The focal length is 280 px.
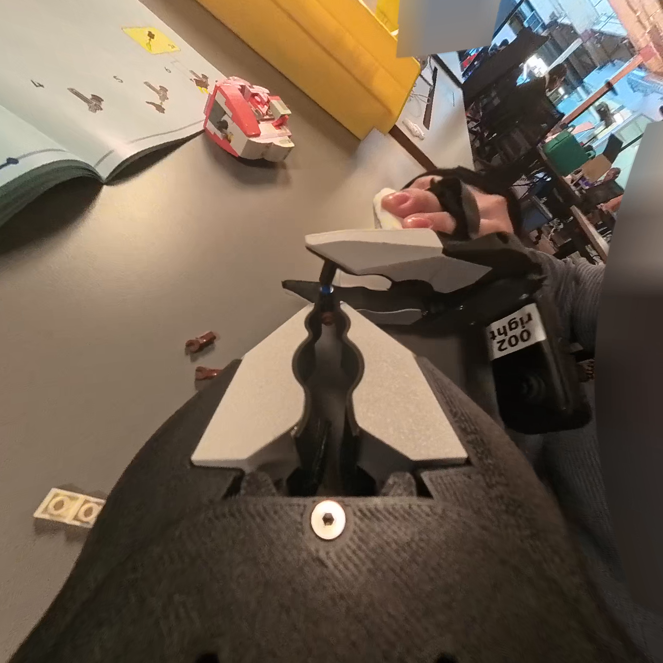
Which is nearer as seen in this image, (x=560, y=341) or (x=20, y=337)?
(x=20, y=337)

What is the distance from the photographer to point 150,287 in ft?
0.46

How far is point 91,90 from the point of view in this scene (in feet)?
0.55

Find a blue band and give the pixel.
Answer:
(325,288)

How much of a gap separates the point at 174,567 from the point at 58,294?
0.422 feet

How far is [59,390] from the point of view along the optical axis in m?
0.10

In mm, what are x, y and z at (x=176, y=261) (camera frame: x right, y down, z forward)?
(-86, -39, 155)

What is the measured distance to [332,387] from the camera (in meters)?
0.18

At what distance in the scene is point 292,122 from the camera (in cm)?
30.2

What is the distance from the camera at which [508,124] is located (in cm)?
366.0

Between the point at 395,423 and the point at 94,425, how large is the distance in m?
0.11

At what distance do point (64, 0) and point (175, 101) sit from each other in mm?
87

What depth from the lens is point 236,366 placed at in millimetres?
91

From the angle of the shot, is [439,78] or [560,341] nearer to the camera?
[560,341]

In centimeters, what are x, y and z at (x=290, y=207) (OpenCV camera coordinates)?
(-3.4, -10.4, 23.4)

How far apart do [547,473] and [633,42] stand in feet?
24.71

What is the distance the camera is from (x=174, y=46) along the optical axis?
240 mm

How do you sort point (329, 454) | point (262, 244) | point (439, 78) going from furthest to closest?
point (439, 78), point (262, 244), point (329, 454)
